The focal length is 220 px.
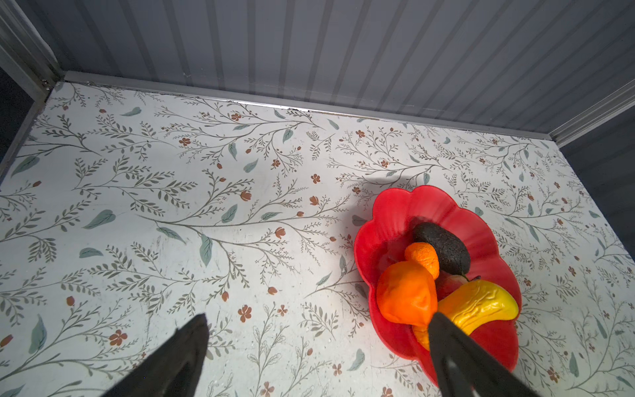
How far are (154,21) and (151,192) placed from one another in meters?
0.240

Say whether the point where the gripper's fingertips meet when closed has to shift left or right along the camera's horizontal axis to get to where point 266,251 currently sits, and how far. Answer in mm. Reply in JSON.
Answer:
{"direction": "left", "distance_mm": 70}

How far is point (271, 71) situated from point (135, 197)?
0.296 meters

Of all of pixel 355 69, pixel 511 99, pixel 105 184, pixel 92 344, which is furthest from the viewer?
pixel 511 99

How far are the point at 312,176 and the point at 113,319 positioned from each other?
0.977ft

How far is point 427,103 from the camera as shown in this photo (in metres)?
0.519

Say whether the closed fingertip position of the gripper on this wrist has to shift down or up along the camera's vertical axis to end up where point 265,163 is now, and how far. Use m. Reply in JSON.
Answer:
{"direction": "up", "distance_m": 0.105}

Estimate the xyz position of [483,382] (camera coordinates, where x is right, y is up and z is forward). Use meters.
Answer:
(0.048, -0.050, 0.065)

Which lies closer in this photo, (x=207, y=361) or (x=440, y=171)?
(x=207, y=361)

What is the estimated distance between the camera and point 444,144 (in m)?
0.500

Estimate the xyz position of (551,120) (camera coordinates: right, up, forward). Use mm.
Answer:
(652, 204, 619)

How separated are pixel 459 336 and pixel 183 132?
0.406 m

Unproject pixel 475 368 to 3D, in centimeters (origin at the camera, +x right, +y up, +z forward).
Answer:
(4.8, -4.8, 6.8)

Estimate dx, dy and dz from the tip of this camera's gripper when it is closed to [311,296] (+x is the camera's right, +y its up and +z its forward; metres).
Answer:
(-0.007, -0.072, 0.204)

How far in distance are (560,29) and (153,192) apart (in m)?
0.727

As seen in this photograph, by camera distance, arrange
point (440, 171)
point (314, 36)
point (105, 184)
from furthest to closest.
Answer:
point (440, 171)
point (314, 36)
point (105, 184)

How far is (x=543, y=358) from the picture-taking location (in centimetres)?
34.3

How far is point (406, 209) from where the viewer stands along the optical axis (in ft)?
1.190

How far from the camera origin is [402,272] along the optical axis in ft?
0.909

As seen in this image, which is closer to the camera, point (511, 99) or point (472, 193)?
point (472, 193)

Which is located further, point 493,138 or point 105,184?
point 493,138

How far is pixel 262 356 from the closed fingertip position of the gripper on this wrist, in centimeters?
21.2

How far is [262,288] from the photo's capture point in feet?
0.943

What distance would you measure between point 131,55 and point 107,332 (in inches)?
15.21

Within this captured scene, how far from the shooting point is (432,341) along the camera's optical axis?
3.62 inches

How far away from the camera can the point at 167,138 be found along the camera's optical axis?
1.121 ft

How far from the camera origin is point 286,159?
37.9 cm
